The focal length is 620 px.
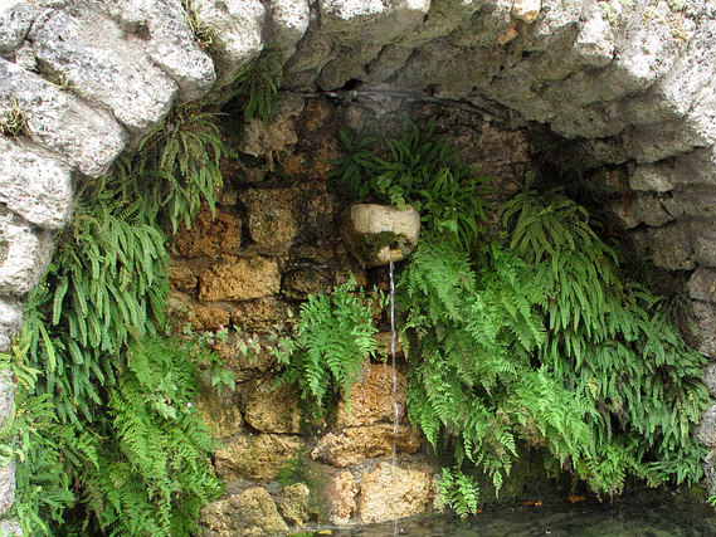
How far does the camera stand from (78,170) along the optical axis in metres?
3.56

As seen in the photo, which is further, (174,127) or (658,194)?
(658,194)

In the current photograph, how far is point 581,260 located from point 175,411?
3.84 m

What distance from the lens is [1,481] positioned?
3.52 meters

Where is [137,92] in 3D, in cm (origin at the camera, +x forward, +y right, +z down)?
(356, -127, -102)

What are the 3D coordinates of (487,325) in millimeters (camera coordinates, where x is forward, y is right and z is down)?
(5368, 1109, 485)

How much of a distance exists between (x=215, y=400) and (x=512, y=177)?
3506 mm

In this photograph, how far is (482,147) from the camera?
6.02 meters

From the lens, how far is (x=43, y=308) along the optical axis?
4.15 meters

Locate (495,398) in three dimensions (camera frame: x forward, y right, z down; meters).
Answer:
(5.74, 1.25, 1.19)

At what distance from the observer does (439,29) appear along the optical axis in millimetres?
4326

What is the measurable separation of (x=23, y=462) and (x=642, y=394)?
17.5 feet

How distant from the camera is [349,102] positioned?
5680mm

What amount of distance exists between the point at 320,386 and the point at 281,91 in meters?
2.54

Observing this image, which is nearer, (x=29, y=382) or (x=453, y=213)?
(x=29, y=382)

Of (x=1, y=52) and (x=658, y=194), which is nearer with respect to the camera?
(x=1, y=52)

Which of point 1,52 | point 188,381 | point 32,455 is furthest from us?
point 188,381

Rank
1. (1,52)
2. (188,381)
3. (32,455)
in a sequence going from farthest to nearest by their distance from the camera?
(188,381)
(32,455)
(1,52)

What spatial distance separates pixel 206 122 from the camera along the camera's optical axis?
15.3 feet

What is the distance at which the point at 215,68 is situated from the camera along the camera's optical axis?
12.7 ft

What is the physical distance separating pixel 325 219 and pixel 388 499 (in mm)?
2690

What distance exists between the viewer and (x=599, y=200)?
19.8 ft

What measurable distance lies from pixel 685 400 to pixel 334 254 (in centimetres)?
357
